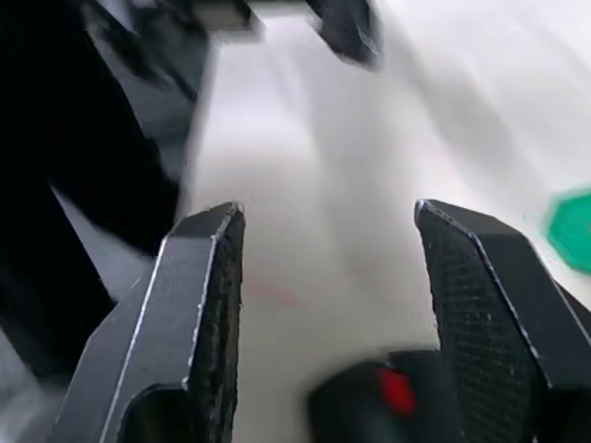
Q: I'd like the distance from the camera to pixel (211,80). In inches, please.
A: Roughly 14.8 inches.
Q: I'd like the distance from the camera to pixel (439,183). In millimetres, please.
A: It's 251 millimetres away.
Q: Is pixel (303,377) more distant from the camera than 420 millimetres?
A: No.
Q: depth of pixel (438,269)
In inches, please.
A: 3.6 inches.
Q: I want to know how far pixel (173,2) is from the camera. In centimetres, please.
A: Close to 23.2 centimetres.
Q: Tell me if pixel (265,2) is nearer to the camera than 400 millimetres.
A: Yes.
